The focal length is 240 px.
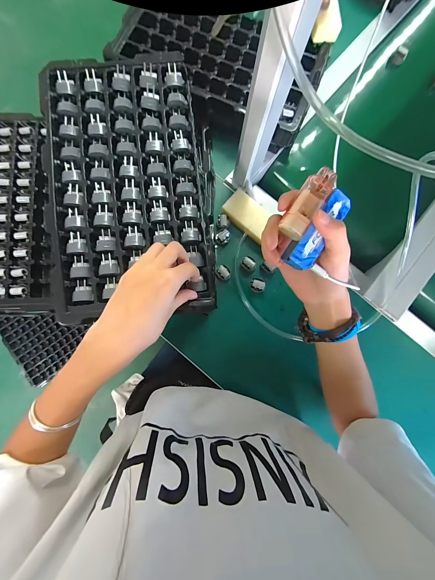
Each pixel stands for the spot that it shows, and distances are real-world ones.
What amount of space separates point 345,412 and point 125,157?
18.57 inches

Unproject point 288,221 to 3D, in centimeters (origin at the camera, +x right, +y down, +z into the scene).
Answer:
(6.7, -6.4, 22.4)

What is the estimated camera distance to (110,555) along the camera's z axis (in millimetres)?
154

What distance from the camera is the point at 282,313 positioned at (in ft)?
1.43

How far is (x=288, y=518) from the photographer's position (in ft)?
0.63

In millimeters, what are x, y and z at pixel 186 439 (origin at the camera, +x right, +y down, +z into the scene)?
(-35, 169, 269)

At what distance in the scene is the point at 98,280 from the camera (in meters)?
0.32

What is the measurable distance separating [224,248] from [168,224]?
0.15 m

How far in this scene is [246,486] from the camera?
0.703 ft

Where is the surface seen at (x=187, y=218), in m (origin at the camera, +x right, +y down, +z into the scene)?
(-0.041, -0.096, 0.318)

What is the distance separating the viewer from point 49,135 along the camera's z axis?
1.021ft

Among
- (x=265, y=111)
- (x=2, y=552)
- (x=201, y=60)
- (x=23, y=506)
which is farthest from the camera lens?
(x=201, y=60)

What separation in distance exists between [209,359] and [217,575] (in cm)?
31.2

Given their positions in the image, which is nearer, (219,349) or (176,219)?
(176,219)

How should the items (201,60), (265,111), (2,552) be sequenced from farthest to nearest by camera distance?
(201,60) > (265,111) > (2,552)

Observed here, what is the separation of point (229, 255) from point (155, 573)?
0.39 m

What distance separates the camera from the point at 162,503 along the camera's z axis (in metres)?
0.19

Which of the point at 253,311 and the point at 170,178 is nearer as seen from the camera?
the point at 170,178

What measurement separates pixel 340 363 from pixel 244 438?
0.16 meters

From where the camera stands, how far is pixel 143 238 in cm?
31.5

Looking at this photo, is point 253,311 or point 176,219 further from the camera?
point 253,311

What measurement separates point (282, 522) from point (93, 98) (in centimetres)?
51.9

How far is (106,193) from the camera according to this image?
0.32m
